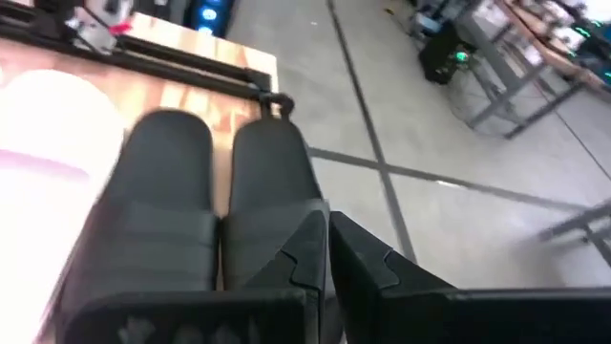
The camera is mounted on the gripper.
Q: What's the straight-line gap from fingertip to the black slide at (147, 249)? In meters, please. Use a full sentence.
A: Measured at the fingertips, my distance to the black slide at (147, 249) is 0.152 m.
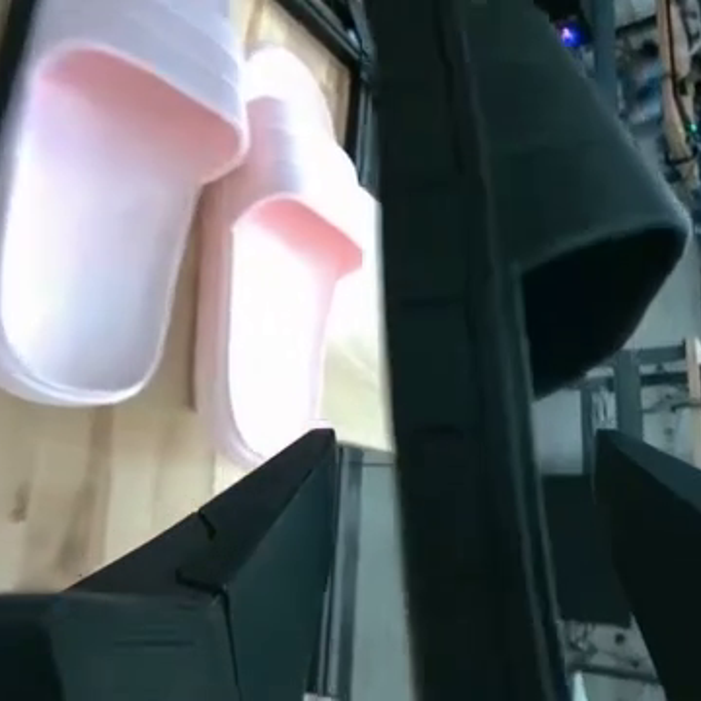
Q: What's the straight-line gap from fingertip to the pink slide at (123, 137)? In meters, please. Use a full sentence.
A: Measured at the fingertips, my distance to the pink slide at (123, 137) is 0.251 m.
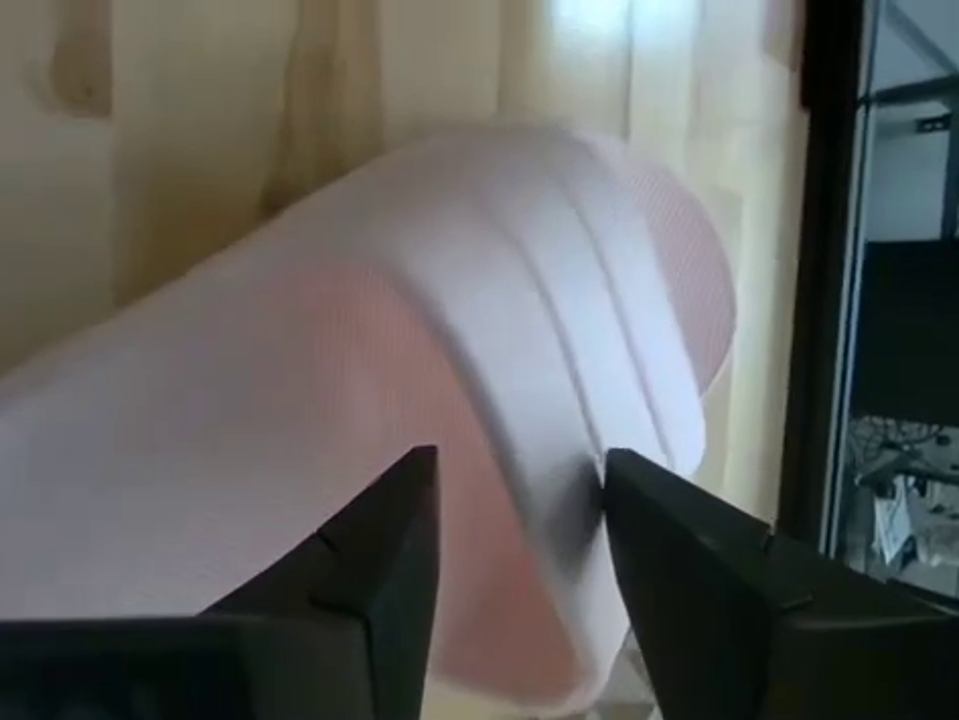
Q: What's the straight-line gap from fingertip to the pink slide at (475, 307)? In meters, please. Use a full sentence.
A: Measured at the fingertips, my distance to the pink slide at (475, 307) is 0.031 m.
